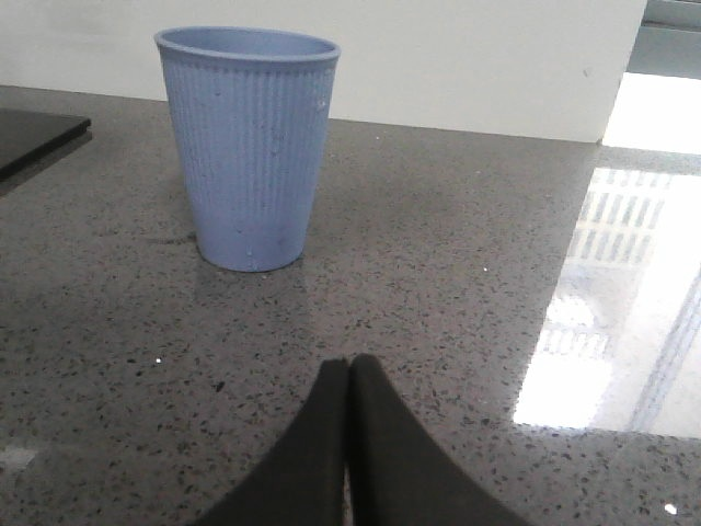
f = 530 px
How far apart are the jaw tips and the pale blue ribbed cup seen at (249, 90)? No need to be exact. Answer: About 15 cm
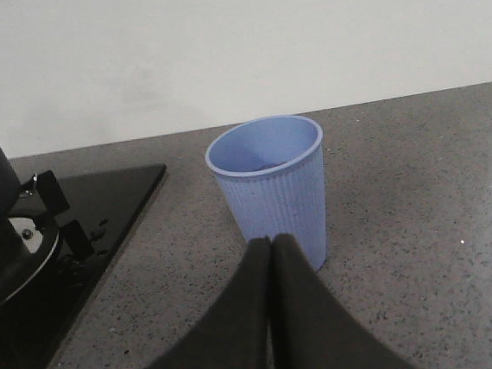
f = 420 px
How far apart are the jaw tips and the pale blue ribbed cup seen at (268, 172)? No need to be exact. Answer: About 14 cm
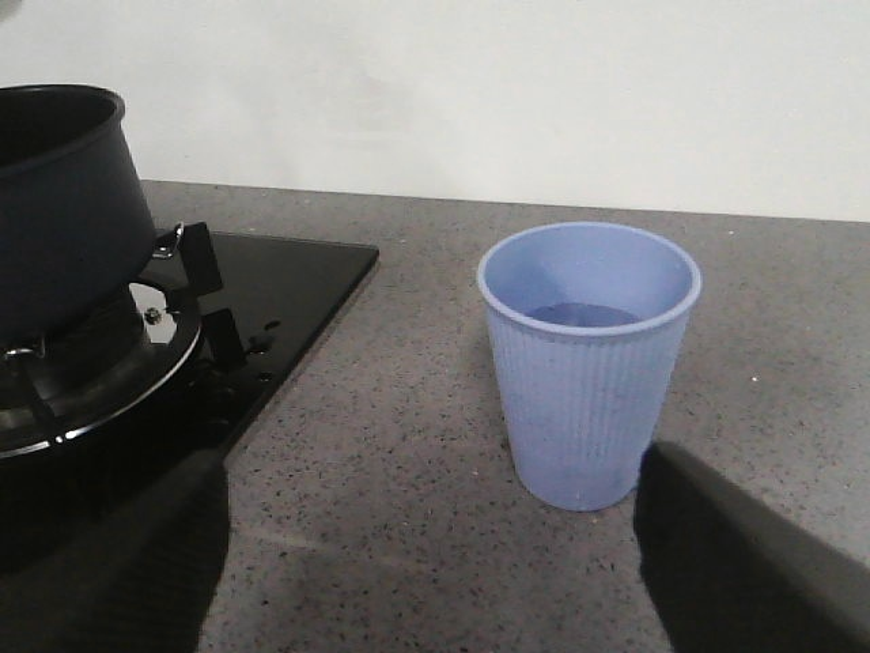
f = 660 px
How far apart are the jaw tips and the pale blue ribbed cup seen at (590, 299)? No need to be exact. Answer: About 20 cm
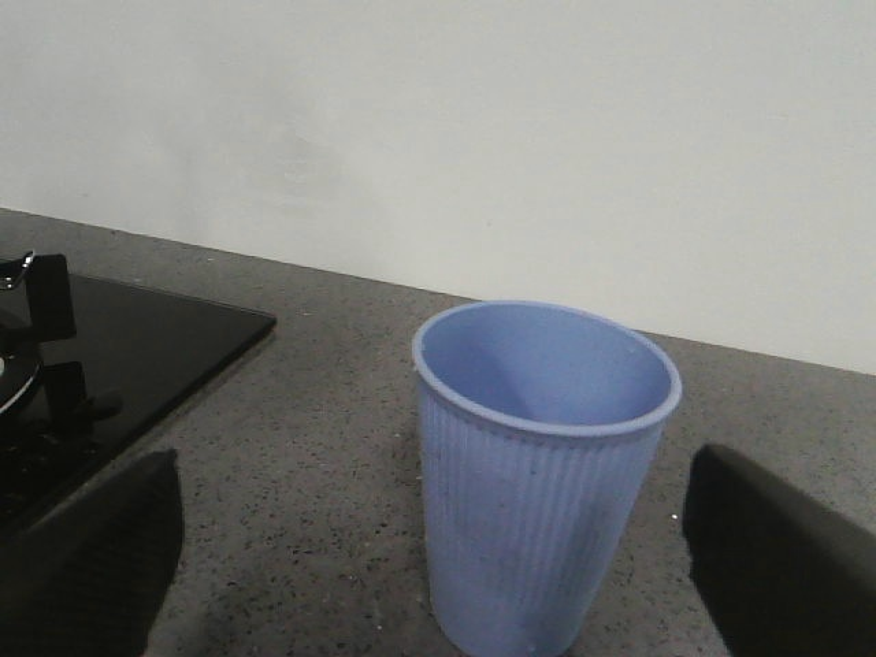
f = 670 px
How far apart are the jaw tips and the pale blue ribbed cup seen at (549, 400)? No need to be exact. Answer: About 13 cm
